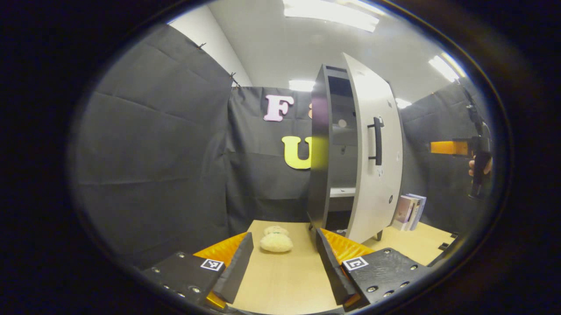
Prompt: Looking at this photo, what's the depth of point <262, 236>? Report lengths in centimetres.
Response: around 70.8 cm

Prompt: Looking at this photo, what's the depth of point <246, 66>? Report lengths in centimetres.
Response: around 240.0 cm

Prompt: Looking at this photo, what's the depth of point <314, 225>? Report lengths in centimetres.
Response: around 62.2 cm

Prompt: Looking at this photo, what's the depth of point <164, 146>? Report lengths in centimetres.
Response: around 56.9 cm

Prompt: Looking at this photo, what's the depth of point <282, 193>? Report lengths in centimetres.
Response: around 109.6 cm

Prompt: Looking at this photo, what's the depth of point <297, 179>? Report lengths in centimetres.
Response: around 112.5 cm

